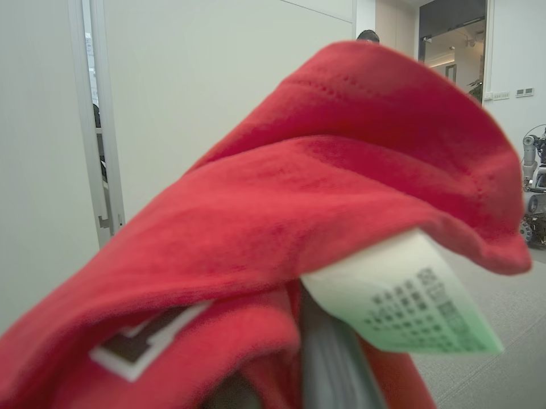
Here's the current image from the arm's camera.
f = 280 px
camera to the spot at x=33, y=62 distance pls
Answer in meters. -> 0.688
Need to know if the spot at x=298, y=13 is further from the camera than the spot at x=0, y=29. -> yes
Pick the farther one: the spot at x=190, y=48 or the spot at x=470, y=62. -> spot at x=470, y=62
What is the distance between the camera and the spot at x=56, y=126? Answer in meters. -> 0.734
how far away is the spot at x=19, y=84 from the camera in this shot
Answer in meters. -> 0.679
